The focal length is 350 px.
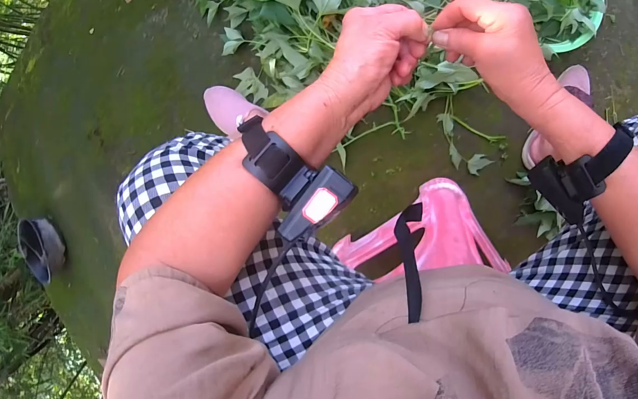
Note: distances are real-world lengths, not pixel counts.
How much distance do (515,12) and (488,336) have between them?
0.805 feet

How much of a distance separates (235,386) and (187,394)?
3.9cm

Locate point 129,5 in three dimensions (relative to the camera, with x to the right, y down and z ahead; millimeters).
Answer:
(-579, -553, 785)

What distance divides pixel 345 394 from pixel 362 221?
2.009 feet

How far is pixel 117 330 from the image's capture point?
0.694 feet

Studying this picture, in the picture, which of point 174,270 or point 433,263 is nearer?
point 174,270

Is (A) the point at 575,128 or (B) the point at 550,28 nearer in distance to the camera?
(A) the point at 575,128

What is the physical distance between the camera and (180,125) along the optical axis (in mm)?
848

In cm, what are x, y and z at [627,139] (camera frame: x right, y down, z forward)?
(25.2, -5.1, 19.8)

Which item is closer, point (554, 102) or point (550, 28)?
point (554, 102)

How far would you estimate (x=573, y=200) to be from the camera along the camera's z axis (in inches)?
10.06

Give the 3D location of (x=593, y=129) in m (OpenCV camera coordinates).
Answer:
(0.215, -0.058, 0.207)

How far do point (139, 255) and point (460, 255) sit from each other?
17.31 inches

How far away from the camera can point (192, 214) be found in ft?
0.836

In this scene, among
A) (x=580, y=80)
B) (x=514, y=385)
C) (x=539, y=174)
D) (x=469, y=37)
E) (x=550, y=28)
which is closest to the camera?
(x=514, y=385)

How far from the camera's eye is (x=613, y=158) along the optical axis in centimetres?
19.8

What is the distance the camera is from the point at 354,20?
26.7 centimetres

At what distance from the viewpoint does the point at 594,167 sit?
21.1 centimetres

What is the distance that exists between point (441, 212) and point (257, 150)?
1.468 ft

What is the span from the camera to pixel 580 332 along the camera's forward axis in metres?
0.188

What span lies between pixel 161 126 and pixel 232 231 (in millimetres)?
740

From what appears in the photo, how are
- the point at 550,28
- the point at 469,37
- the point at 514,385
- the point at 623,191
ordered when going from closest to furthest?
the point at 514,385 < the point at 623,191 < the point at 469,37 < the point at 550,28

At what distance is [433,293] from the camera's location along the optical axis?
11.55 inches
